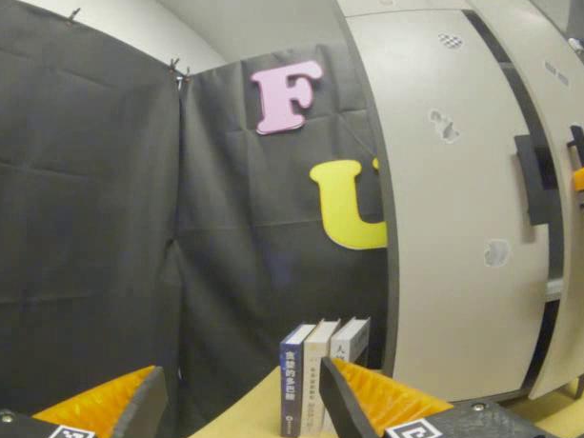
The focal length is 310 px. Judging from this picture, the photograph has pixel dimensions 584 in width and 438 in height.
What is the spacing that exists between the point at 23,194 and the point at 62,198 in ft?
0.437

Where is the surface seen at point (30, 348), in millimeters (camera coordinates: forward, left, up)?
(524, 687, -415)

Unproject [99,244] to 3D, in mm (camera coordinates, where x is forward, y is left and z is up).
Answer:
(821, 602, -93)

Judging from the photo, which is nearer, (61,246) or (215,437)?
(215,437)

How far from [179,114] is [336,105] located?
2.343 feet

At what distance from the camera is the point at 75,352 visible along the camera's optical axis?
66.3 centimetres

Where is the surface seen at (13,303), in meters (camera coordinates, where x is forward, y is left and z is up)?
(0.513, 0.704, -0.257)

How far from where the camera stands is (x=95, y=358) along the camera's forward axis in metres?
0.726

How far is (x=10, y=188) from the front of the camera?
21.12 inches

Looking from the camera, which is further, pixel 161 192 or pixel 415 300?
pixel 161 192

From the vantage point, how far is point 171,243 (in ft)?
3.798

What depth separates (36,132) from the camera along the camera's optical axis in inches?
24.03

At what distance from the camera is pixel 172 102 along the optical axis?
1.235 metres

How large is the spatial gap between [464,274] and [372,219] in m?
0.644

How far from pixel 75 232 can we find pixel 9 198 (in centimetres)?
24.8

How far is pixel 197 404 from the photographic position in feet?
3.812

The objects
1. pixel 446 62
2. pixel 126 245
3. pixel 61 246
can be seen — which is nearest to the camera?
pixel 446 62

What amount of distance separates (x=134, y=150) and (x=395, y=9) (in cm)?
99.7

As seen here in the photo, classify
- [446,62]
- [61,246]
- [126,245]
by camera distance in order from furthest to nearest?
[126,245]
[61,246]
[446,62]

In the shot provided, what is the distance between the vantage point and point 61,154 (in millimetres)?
698

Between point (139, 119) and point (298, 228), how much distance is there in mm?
789

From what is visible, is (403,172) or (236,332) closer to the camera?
(403,172)

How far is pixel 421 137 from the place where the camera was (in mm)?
459
